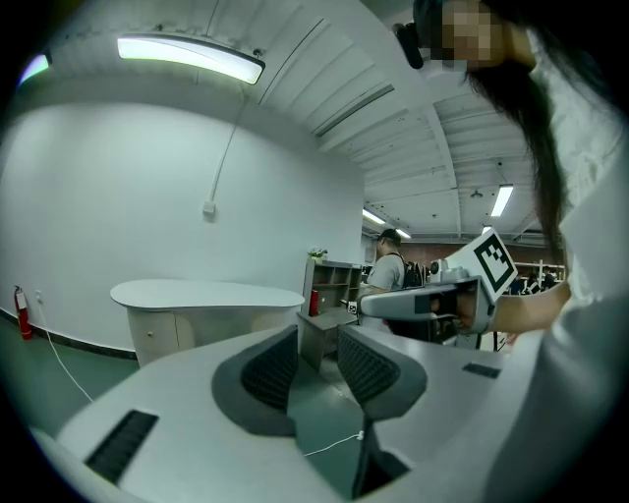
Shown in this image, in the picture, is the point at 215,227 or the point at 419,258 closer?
the point at 215,227

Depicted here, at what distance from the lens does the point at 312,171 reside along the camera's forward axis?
5.171 ft

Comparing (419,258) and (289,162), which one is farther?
(419,258)

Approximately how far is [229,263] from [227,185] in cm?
65.6

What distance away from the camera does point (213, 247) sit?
1.036m

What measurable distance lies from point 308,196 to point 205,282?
4.161ft

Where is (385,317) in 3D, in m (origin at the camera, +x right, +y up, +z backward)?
(0.073, -0.069, -0.138)

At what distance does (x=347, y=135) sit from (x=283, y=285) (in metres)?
1.730

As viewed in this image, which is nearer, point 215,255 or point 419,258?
point 215,255

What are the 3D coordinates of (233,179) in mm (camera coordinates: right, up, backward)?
(-695, 613, -1093)

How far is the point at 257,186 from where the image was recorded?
1.227 m

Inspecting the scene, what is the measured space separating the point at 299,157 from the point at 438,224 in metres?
4.294

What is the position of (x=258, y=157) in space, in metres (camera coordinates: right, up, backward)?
(-0.529, 0.882, -1.208)

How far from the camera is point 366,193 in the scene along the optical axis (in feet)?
9.375

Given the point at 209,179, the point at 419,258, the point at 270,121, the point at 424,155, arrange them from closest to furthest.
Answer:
the point at 209,179 → the point at 270,121 → the point at 424,155 → the point at 419,258

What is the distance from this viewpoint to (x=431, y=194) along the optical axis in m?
2.264

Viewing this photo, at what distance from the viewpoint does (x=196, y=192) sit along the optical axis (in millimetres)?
922

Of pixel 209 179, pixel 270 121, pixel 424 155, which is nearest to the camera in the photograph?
pixel 209 179

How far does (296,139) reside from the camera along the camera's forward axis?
142.6 cm

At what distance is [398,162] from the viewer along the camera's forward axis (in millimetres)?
1788

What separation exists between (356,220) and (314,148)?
1.114 metres

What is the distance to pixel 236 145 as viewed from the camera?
106.9cm

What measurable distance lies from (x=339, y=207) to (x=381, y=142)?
999 millimetres
